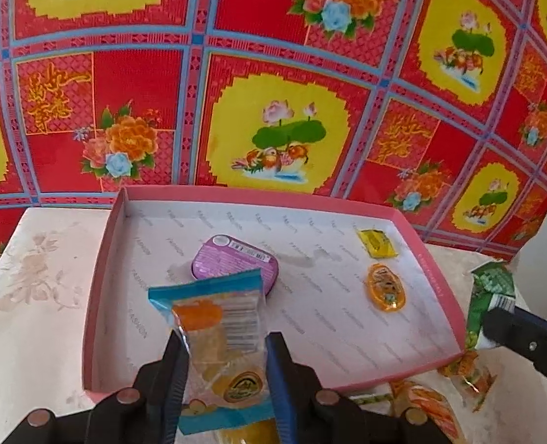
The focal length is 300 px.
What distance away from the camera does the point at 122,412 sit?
58 millimetres

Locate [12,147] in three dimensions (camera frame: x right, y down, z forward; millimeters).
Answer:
(-213, -73, 177)

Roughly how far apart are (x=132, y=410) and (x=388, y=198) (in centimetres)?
29.6

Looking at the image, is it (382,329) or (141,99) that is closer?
(141,99)

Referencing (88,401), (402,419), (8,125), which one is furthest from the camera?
(8,125)

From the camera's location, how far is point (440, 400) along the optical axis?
14.7cm

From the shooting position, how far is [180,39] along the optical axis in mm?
171

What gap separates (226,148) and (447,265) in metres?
0.284

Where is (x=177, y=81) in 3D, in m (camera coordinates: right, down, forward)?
(-0.064, -0.102, 0.190)

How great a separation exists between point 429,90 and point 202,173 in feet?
0.707

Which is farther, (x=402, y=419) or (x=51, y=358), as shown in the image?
(x=51, y=358)

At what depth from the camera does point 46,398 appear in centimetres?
11.0

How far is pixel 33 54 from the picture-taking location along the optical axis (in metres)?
0.139

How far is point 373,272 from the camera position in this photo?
248mm

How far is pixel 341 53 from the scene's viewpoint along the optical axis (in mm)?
197

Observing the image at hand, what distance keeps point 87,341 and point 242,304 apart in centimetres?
8.8

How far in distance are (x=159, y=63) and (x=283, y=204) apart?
6.32 inches

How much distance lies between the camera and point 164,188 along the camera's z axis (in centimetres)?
23.4

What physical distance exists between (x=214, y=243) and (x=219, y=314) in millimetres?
111

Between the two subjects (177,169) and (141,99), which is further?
(177,169)

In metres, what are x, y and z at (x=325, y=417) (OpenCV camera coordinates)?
(0.016, 0.052, 0.069)

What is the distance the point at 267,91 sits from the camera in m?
0.210

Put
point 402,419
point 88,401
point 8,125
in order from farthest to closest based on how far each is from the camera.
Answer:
point 8,125 > point 88,401 > point 402,419
